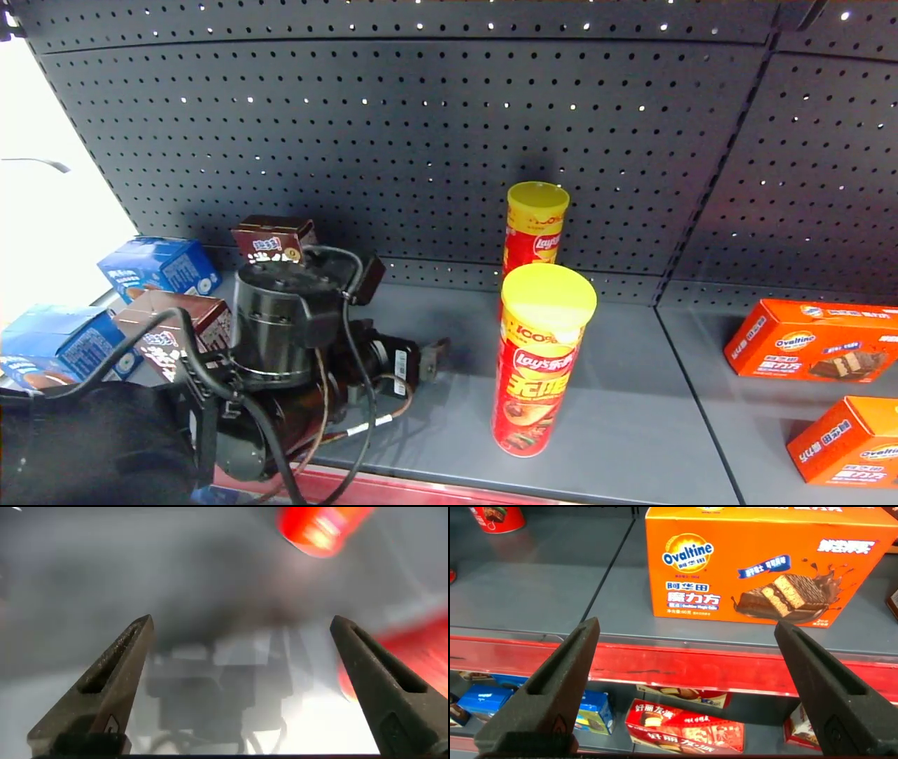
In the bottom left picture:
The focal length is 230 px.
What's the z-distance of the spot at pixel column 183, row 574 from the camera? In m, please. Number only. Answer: 0.204
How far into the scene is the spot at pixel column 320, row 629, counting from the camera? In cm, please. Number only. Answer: 20.1
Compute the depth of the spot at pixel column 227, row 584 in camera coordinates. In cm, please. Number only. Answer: 20.5
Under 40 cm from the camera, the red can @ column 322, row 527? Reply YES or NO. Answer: YES
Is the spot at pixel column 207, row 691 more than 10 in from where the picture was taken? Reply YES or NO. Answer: NO
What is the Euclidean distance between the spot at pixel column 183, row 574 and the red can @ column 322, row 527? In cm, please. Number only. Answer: 13.4
